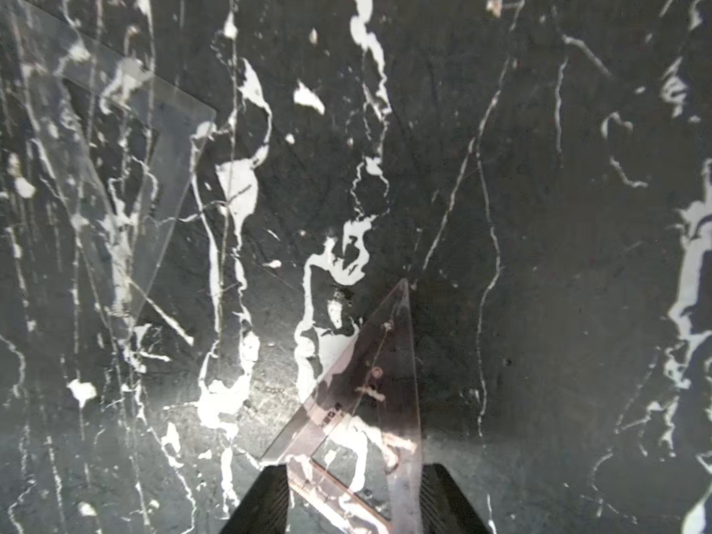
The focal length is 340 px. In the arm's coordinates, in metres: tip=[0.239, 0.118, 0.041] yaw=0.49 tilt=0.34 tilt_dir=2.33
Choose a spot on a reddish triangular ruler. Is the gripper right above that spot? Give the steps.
Reddish triangular ruler: at (371, 377)
Where the gripper would land: (377, 421)
Offset right in the picture ≈ -0.003 m
Offset up in the picture ≈ 0.016 m
Picture right, in the arm's axes = (cos(yaw), sin(yaw)) = (cos(0.49), sin(0.49)) = (0.882, 0.471)
Picture up, in the arm's axes = (-sin(yaw), cos(yaw)) = (-0.471, 0.882)
Move = offset right × picture right + offset up × picture up = -0.003 × (0.882, 0.471) + 0.016 × (-0.471, 0.882) = (-0.010, 0.013) m
New position = tip + move = (0.239, 0.118) + (-0.010, 0.013) = (0.229, 0.131) m
Distance to move = √((-0.010)² + 0.013²) = 0.016 m
Lined up (within 0.02 m)? 0.016 < 0.02, so yes
